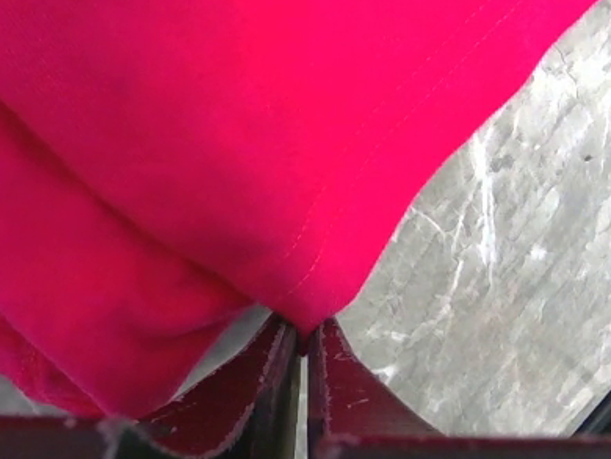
Question: is the camera less than 300 mm away from point x=372, y=36
Yes or no?
Answer: Yes.

Question: Please estimate how far point x=392, y=254 lies from point x=44, y=240. No need to be exact.
Answer: 90 mm.

Question: Check: point x=553, y=417 nearer than 500 mm to camera? Yes or no?
Answer: Yes.

Question: Nearer to camera: point x=392, y=254, or point x=202, y=263?
Answer: Point x=202, y=263.

Question: depth of point x=35, y=101
No need to be exact.
Answer: 109 mm.

Question: What's the depth of point x=44, y=240 in this frame? No need to be exact.
Answer: 117 mm.

